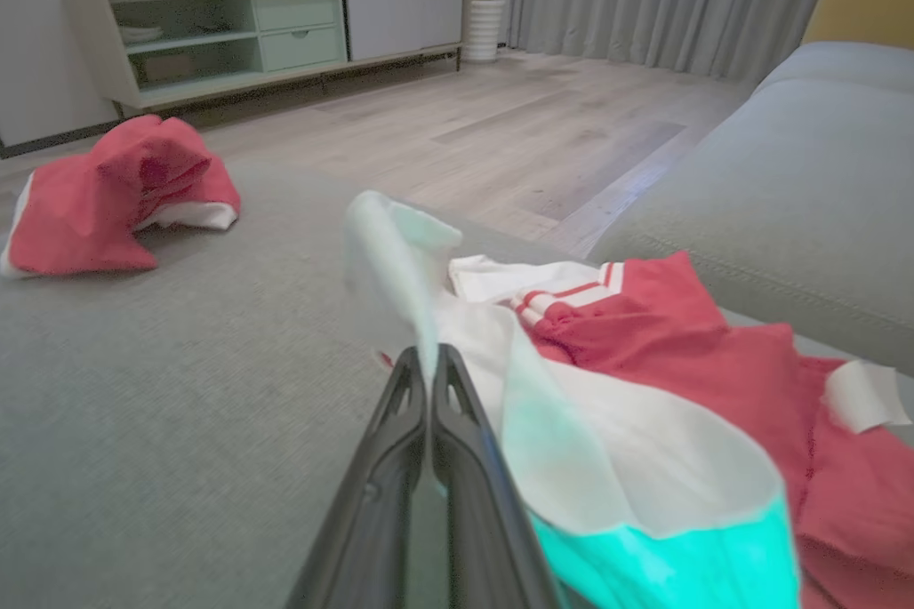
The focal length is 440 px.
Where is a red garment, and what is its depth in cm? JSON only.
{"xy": [149, 179], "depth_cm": 30.9}
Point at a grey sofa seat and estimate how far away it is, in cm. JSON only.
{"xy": [825, 203], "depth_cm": 43.9}
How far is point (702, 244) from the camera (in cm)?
42.6
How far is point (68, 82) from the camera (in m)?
1.63
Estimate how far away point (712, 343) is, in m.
0.19
